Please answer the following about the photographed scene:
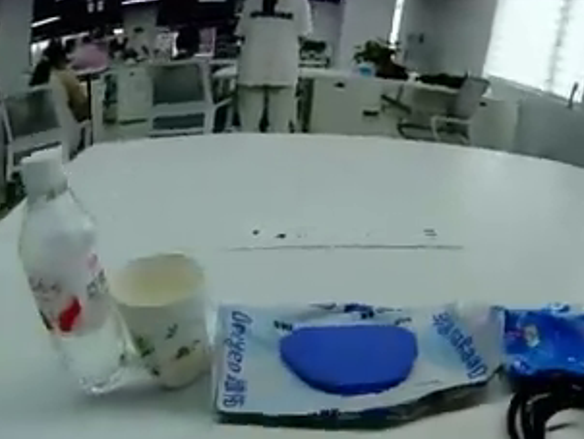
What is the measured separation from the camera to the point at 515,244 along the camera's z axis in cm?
51.0

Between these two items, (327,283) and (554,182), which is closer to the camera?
(327,283)

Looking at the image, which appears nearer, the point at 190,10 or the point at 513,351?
the point at 513,351

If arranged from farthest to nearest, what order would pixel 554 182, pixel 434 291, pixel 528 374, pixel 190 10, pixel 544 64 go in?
1. pixel 544 64
2. pixel 190 10
3. pixel 554 182
4. pixel 434 291
5. pixel 528 374

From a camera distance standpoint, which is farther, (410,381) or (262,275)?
(262,275)

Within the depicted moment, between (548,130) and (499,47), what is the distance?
10.296 ft

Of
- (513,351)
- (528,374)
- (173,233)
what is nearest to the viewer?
(528,374)

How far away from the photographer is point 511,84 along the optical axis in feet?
12.05

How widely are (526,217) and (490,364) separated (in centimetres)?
43.9

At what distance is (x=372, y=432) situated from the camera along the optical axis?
243mm

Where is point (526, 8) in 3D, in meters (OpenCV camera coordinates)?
(2.200, -2.376, 3.369)

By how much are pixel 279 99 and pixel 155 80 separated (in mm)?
861

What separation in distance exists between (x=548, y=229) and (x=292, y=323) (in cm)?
47.9

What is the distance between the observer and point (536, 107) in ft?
4.82

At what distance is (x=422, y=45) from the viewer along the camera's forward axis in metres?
5.83

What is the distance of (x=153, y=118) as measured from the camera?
8.382 feet

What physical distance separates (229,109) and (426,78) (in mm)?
1726

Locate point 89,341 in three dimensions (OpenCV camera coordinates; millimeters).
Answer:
(-146, 74, 253)

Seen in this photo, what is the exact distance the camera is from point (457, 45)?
4.83 metres

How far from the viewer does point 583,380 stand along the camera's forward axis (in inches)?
9.90

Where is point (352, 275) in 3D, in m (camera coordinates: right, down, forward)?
(0.064, 0.059, 0.426)

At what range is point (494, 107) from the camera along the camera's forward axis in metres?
2.94

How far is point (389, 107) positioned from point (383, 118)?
0.11 m
